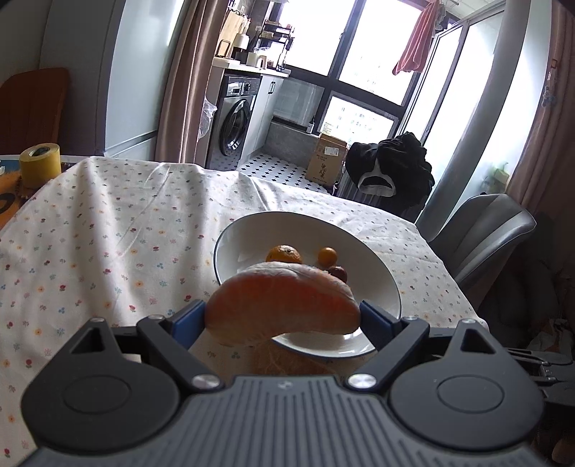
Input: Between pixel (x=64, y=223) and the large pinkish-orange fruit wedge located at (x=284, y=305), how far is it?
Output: 0.311 meters
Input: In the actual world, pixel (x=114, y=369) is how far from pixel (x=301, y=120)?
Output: 2.973 meters
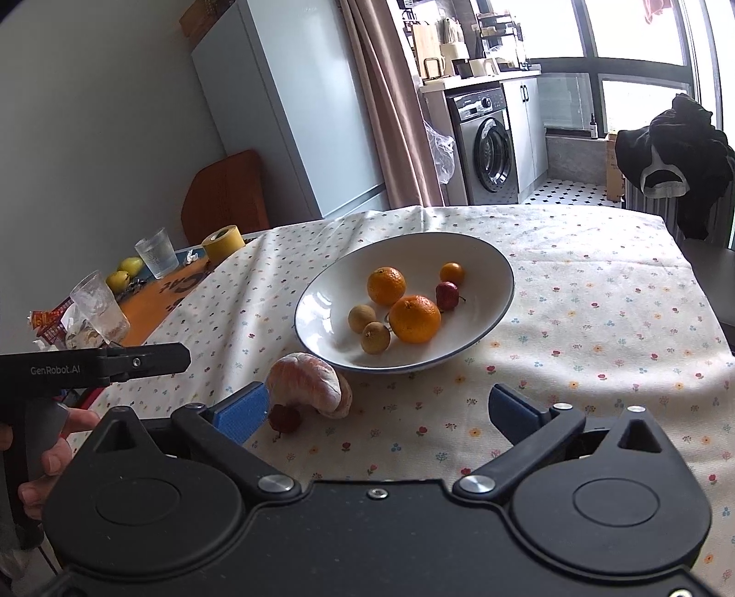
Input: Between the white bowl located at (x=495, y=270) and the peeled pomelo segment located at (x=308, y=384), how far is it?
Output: 0.199 meters
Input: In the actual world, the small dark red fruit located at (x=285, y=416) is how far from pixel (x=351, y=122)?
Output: 1.139 meters
